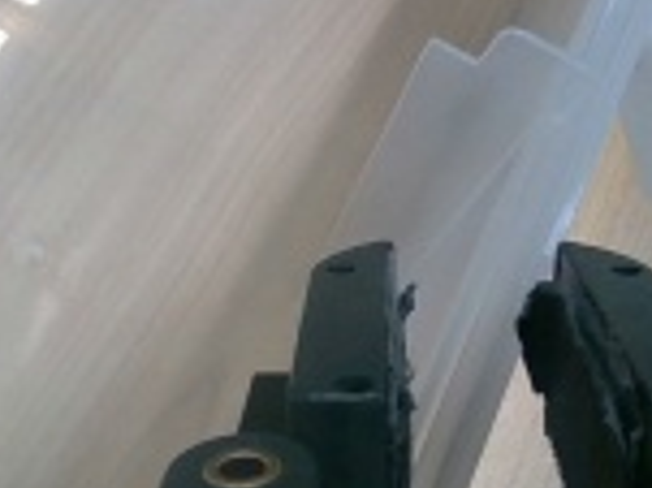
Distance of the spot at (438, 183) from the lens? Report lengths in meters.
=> 0.122 meters from the camera.
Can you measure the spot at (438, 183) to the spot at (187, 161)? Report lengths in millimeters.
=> Around 100 millimeters, point to point.
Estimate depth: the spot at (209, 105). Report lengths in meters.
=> 0.218 meters or so.
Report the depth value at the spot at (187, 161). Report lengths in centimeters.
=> Approximately 21.1 centimeters.
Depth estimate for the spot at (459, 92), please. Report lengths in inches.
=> Somewhere near 4.4 inches.
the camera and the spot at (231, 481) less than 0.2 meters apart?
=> Yes.
